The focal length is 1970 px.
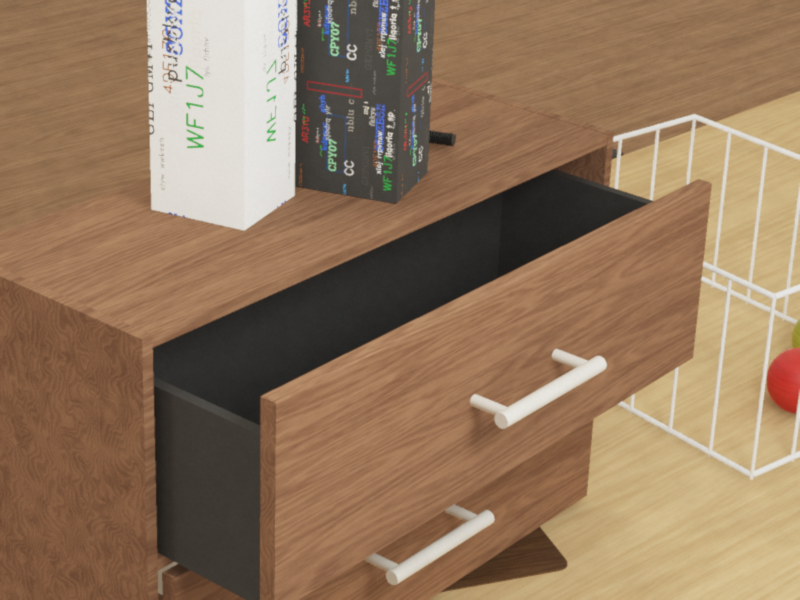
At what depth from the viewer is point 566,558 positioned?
5.115 feet

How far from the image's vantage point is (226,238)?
4.263ft

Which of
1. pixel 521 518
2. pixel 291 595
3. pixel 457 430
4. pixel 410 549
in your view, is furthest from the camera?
pixel 521 518

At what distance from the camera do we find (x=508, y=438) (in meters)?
1.331

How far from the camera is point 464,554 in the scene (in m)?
1.500

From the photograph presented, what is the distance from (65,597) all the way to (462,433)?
0.283m

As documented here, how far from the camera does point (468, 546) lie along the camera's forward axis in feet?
4.924

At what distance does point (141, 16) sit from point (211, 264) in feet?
12.861

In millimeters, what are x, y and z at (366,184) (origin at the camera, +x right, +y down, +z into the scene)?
(-23, -80, 1363)

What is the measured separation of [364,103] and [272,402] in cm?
29.4

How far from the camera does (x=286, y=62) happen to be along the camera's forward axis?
1.314 metres

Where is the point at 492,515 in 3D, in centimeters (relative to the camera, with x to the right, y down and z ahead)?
(6.8, 15.8, 144.7)

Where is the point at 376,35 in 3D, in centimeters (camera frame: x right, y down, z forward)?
(-1.6, -17.6, 131.6)

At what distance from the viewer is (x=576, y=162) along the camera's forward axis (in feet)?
5.014

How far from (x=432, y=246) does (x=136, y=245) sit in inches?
11.92

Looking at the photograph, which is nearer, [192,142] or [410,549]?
[192,142]

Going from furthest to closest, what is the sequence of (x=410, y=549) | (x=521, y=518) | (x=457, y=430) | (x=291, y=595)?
1. (x=521, y=518)
2. (x=410, y=549)
3. (x=457, y=430)
4. (x=291, y=595)

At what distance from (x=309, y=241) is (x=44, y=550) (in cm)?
26.8

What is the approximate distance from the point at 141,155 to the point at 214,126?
2.944 metres

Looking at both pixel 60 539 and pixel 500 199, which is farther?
pixel 500 199

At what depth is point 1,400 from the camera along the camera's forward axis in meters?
1.276

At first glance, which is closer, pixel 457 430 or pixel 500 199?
pixel 457 430

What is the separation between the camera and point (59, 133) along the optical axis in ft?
14.098
